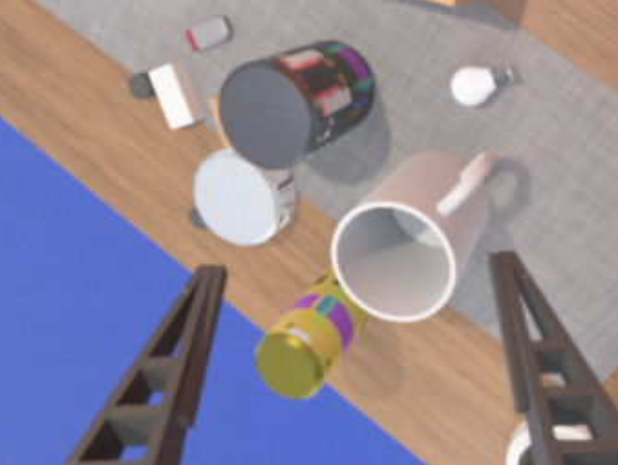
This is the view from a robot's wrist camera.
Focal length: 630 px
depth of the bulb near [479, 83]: 421 mm.
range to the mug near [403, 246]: 500 mm.
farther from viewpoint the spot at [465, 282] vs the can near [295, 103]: The spot at [465, 282].
